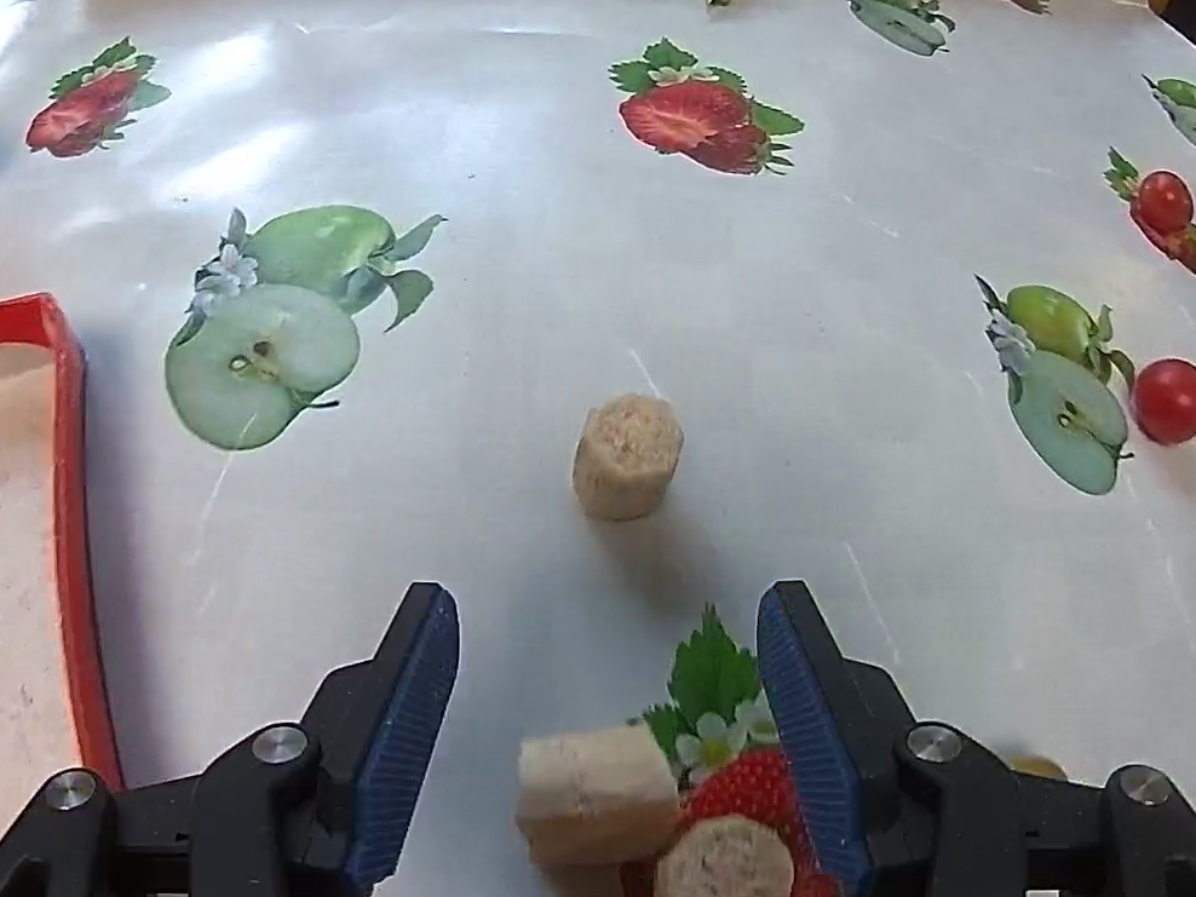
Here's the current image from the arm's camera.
the rough beige cut chunk at (626, 452) - width: 2.2cm
nearer to lens (the tan biscuit-like round at (726, 878) / the red-rimmed tray at (7, 338)): The tan biscuit-like round
